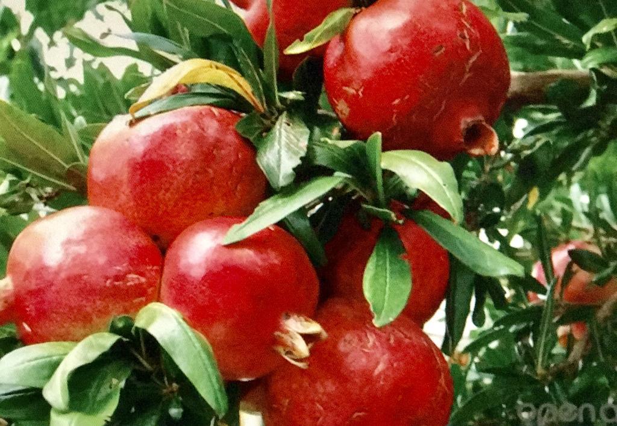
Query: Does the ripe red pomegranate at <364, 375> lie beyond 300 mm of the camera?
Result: yes
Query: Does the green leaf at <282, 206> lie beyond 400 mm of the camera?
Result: yes
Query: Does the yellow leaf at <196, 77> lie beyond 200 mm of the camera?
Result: yes
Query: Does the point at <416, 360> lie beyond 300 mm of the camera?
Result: yes
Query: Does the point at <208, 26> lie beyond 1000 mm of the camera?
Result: no
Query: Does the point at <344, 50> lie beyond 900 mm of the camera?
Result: no
